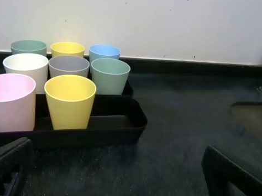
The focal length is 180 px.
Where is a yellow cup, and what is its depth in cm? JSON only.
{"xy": [69, 101], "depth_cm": 22.6}
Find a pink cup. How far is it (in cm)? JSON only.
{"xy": [8, 102], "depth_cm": 22.0}
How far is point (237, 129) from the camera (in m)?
0.368
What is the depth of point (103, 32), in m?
0.452
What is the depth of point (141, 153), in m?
0.284
